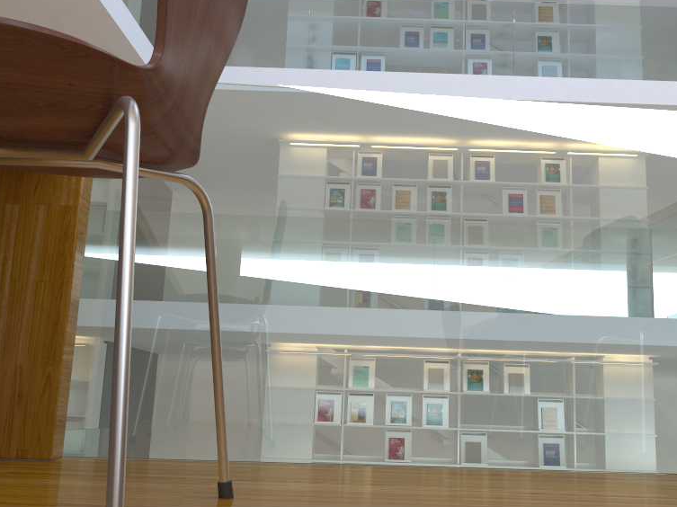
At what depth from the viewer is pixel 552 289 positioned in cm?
162

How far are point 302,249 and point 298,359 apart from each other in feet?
0.72

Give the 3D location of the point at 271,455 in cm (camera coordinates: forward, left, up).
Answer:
(154, 13, -39)

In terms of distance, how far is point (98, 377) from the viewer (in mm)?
1553

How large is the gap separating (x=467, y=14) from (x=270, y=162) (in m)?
5.88

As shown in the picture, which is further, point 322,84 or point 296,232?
point 322,84

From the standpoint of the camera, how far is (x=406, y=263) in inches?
63.6

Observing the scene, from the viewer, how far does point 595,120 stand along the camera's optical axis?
1690mm

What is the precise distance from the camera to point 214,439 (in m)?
1.54

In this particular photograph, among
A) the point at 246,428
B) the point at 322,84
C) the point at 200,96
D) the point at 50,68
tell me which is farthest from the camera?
the point at 322,84

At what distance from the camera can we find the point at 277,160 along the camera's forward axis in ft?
5.40

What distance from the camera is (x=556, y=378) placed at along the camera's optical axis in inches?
62.3

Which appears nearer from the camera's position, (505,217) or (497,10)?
(505,217)

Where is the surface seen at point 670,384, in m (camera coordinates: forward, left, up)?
(1.59, -0.67, -0.27)

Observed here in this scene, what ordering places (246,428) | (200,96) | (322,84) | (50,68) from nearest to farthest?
(50,68) → (200,96) → (246,428) → (322,84)

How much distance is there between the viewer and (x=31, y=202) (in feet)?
4.92

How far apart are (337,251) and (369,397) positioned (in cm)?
30

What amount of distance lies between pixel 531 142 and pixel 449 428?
0.62m

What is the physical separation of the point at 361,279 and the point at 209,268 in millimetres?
692

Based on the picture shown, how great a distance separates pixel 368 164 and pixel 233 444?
62cm

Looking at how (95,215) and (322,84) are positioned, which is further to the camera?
(322,84)

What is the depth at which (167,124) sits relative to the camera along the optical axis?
81 cm

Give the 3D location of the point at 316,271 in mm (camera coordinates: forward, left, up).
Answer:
(1605, 43, -37)
